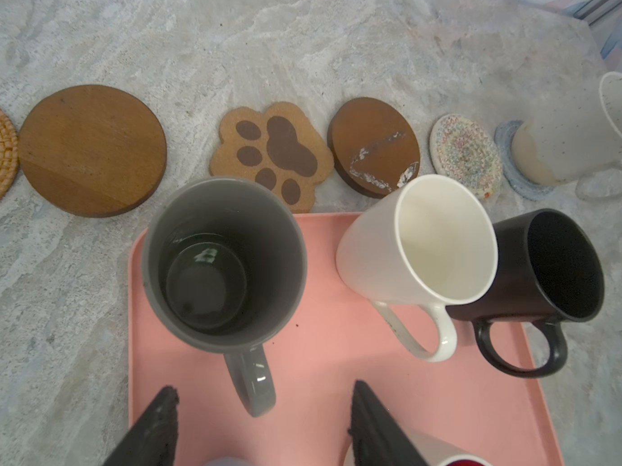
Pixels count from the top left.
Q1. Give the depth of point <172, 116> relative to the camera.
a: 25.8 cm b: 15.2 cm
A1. a

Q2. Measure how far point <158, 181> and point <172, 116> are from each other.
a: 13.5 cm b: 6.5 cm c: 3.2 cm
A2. b

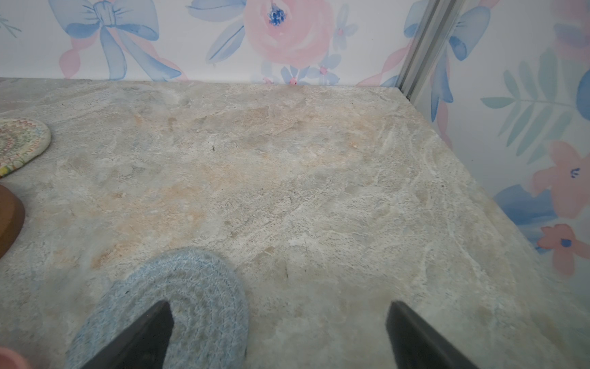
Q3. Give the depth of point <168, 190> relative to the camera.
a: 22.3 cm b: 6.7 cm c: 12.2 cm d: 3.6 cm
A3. a

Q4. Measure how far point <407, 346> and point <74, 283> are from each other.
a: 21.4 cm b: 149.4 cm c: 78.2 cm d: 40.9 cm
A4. a

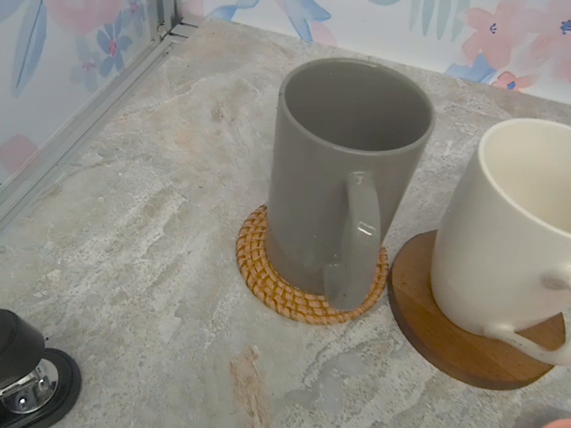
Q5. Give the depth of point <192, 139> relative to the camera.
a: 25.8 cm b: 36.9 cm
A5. b

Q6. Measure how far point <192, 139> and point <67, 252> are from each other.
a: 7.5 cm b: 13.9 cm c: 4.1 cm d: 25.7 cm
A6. b

